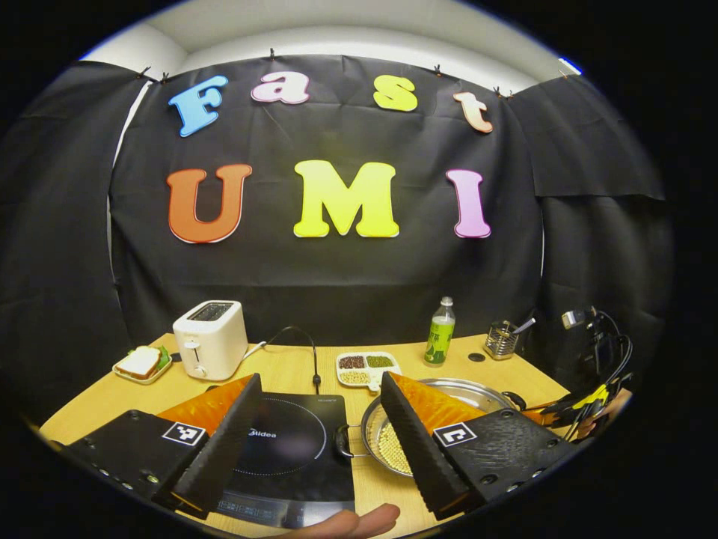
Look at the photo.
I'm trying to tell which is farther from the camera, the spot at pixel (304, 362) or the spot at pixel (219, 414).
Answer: The spot at pixel (304, 362)
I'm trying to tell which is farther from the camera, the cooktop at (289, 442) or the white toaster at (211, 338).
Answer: The white toaster
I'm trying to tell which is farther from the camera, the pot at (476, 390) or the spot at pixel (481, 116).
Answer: The spot at pixel (481, 116)
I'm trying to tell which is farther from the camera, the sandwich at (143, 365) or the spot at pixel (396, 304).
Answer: The spot at pixel (396, 304)
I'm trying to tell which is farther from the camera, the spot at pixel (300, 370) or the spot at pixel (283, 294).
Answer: The spot at pixel (283, 294)
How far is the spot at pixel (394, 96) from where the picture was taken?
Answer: Approximately 72.5 cm
